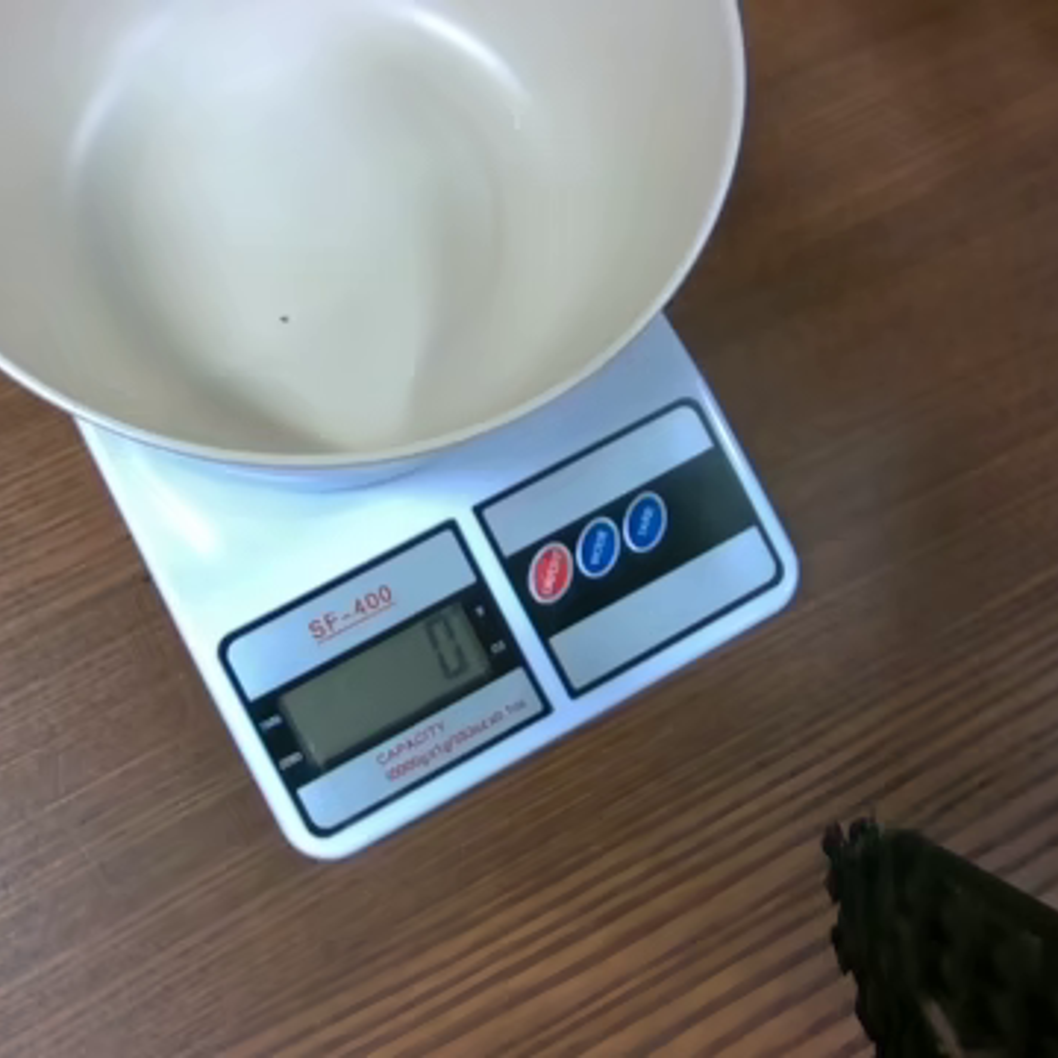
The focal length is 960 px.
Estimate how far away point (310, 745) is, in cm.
23.6
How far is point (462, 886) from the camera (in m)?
0.250
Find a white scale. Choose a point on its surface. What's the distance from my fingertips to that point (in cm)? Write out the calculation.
Where the fingertips would meet: pixel (409, 869), depth ≈ 9.5 cm
White scale: pixel (424, 615), depth ≈ 24.2 cm
Forward = object depth - fingertip depth = 24.2 - 9.5 = 14.7 cm
Right of the fingertips ≈ 0.2 cm
Down from the fingertips ≈ -1.2 cm
Total distance = √(forward² + right² + down²) = √(14.7² + 0.2² + (-1.2)²) = 14.8 cm
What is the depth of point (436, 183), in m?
0.242
